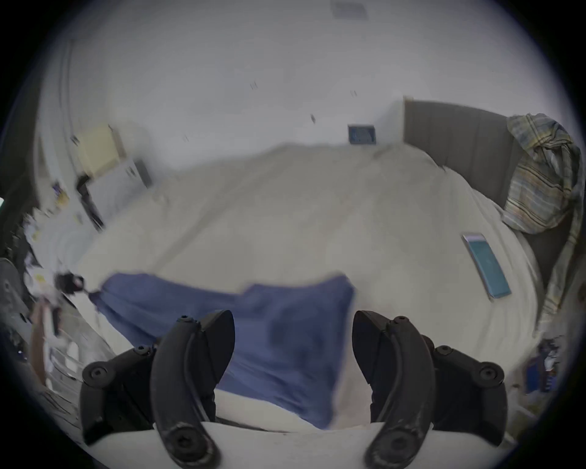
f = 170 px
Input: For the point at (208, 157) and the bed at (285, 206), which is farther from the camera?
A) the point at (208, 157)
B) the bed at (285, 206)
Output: A) the point at (208, 157)
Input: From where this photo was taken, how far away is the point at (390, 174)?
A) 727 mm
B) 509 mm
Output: B) 509 mm
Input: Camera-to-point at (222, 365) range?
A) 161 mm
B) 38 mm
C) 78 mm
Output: C) 78 mm
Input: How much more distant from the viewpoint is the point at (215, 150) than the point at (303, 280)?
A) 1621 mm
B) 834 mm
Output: B) 834 mm
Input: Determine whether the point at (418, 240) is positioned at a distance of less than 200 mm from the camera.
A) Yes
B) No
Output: B) No
